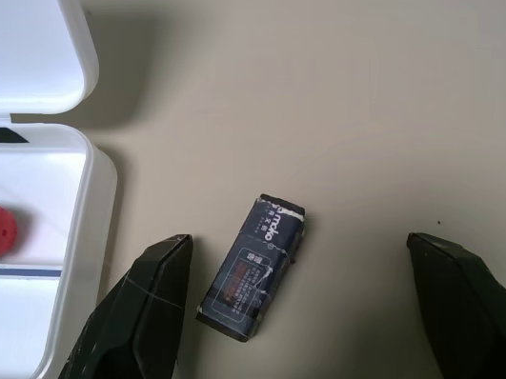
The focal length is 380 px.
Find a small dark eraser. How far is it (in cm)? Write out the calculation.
Position in the image: (254, 268)
Opposite edges: (221, 331), (290, 202)
Size in the image = sqrt((290 - 221)^2 + (331 - 202)^2) = 146 px
True size ≈ 4.2 cm
Depth = focal length * true size / size in the image = 380 * 4.2 / 146 = 10.9 cm
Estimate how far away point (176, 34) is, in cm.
15.4
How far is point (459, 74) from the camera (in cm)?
14.0
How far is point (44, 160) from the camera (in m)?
0.134
